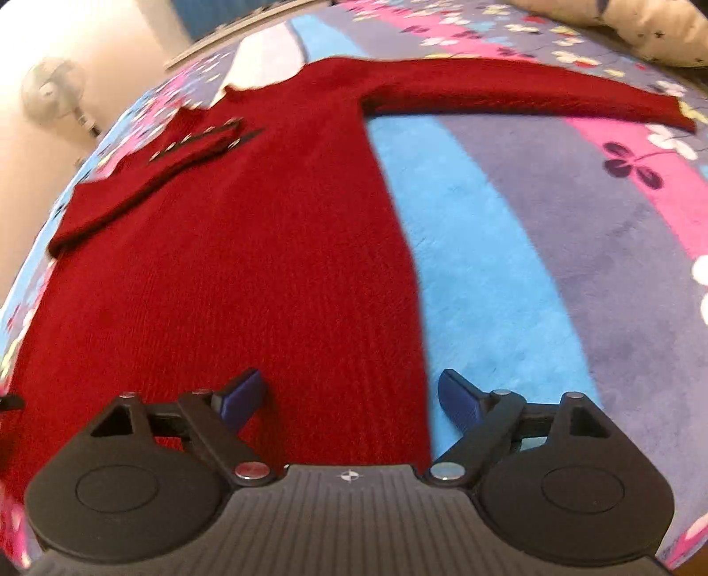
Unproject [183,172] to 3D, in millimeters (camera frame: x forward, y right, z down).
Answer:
(326, -190, -142)

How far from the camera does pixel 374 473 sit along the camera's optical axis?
57 mm

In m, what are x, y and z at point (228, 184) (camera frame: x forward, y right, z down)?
(0.271, -0.110, -0.100)

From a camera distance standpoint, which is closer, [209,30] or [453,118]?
[453,118]

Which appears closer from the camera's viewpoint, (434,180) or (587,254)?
(587,254)

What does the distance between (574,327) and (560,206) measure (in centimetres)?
9.1

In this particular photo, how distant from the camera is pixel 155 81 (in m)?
1.459

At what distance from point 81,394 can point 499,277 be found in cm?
28.6

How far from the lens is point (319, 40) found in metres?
0.624

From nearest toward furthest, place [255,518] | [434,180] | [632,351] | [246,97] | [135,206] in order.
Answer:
[255,518]
[632,351]
[434,180]
[135,206]
[246,97]

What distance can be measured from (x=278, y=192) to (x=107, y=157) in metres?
0.767

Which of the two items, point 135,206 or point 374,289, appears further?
point 135,206

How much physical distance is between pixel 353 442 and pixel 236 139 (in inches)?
13.44

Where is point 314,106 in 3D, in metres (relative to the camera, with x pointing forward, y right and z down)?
(0.313, -0.038, -0.204)

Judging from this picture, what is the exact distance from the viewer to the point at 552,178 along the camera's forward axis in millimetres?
202

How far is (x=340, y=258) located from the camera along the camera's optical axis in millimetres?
178

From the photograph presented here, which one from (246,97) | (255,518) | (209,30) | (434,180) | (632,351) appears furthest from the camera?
(209,30)

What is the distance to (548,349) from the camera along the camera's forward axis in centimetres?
14.5

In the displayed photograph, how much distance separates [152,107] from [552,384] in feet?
3.884

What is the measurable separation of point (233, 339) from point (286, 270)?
48 millimetres

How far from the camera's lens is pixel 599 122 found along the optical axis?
225 mm

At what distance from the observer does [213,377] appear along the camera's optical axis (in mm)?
156

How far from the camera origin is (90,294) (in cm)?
23.8
